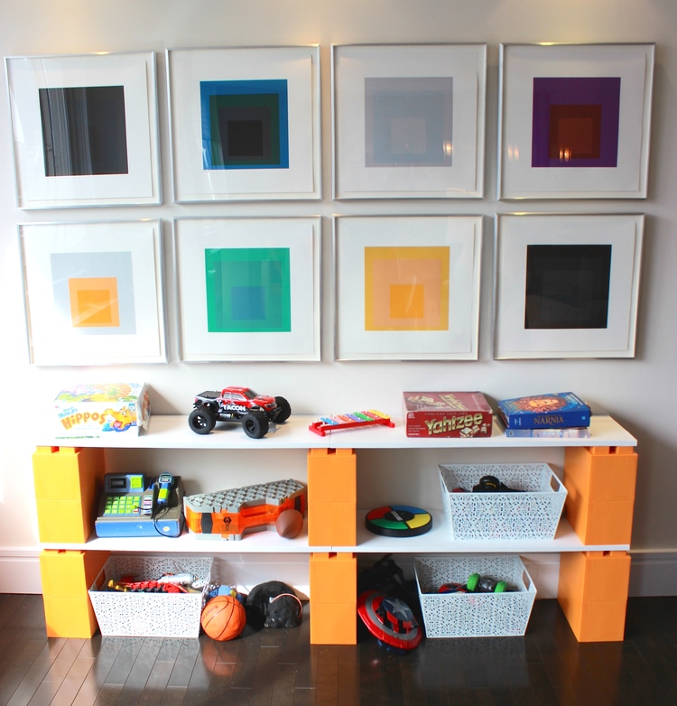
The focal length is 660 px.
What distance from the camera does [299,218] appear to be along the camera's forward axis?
227 cm

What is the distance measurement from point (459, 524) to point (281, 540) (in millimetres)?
606

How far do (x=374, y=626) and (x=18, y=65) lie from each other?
2236 millimetres

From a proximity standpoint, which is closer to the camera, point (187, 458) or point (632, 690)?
point (632, 690)

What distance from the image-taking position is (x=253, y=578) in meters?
2.51

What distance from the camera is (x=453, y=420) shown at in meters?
2.15

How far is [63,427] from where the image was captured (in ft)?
7.21

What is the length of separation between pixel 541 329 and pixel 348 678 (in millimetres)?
1327

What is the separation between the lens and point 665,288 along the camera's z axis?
2326 mm

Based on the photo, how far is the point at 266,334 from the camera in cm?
236

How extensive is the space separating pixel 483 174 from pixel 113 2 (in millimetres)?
1358

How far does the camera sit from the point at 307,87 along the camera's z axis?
7.21ft

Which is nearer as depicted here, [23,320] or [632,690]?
[632,690]

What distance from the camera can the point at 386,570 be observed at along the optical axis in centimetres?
244

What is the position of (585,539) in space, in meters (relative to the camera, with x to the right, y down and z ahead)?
(0.82, 0.62, 2.20)

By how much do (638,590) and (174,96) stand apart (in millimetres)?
2472

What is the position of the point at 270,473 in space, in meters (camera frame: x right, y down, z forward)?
(-0.26, 0.45, 2.47)

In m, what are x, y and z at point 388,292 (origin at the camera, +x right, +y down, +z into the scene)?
(0.18, -0.21, 2.32)

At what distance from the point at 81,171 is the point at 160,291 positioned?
49 cm

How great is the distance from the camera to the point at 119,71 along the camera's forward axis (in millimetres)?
2211
